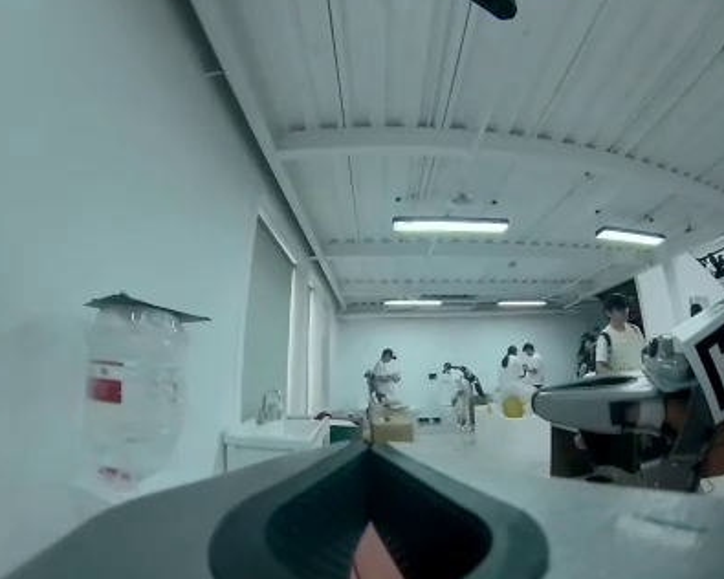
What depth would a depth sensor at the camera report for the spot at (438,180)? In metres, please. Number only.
2.45
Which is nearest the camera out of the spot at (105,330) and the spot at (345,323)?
spot at (105,330)
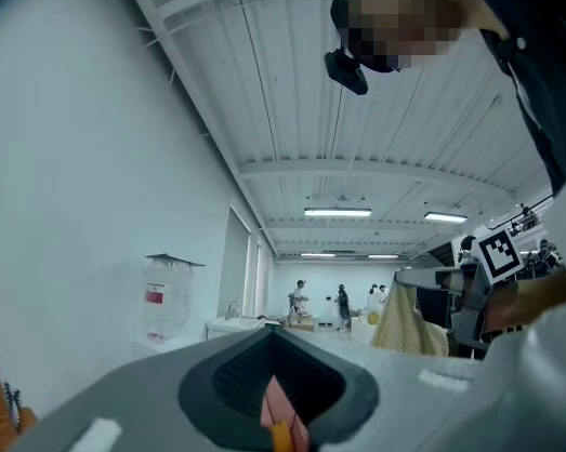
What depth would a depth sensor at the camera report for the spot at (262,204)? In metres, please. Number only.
3.25
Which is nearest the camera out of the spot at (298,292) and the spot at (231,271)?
spot at (231,271)
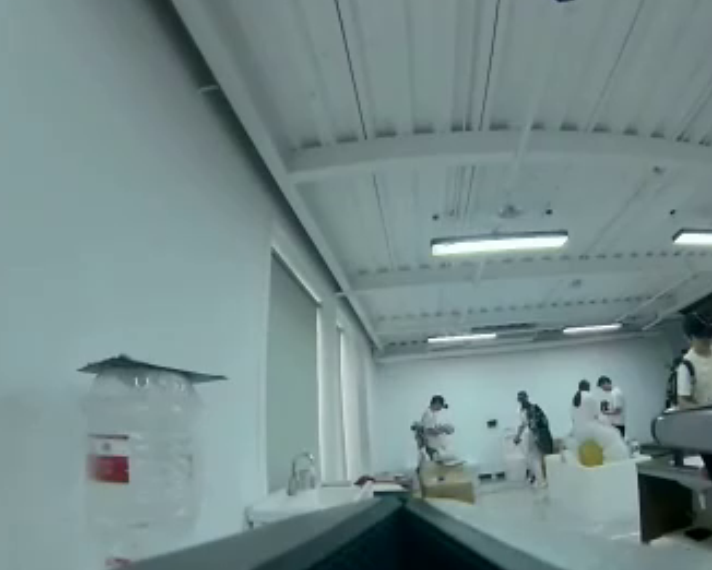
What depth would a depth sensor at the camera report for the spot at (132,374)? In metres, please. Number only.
0.63
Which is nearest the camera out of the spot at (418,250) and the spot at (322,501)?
spot at (322,501)
